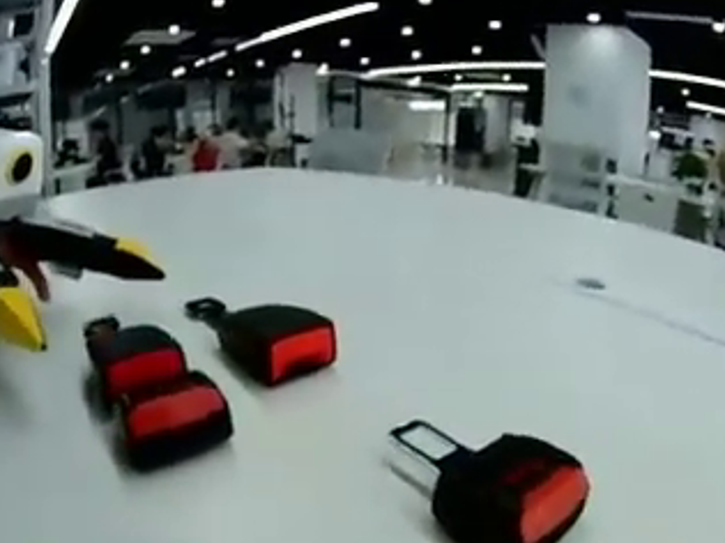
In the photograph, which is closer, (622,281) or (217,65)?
(622,281)

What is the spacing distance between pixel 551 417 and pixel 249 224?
0.593m

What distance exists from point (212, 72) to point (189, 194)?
19.199ft

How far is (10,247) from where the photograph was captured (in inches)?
12.09

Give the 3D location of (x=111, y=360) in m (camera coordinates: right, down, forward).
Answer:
(-0.130, 0.043, 0.227)

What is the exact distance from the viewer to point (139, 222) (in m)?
0.794

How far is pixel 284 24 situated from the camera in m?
5.967

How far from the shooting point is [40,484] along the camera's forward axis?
172 millimetres

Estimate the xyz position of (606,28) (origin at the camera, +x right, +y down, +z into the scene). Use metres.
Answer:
(2.812, -2.888, 4.649)

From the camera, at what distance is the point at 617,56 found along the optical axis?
469.8cm

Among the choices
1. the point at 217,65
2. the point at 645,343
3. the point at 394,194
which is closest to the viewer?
the point at 645,343

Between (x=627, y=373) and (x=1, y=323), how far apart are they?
1.322 feet

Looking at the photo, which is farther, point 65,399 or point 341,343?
point 341,343

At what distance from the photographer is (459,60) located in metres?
6.033

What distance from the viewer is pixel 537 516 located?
146 mm

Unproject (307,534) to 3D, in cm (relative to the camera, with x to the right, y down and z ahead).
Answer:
(-2.0, 9.9, 16.4)

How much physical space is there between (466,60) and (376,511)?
6.672 m

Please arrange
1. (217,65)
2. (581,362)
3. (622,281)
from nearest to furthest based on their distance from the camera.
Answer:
1. (581,362)
2. (622,281)
3. (217,65)

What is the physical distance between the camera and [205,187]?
124.2cm

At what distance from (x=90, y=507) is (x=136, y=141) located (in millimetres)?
6612

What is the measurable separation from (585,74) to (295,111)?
3.718 meters

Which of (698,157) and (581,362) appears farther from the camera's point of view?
(698,157)

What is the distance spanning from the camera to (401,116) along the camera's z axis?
6213mm
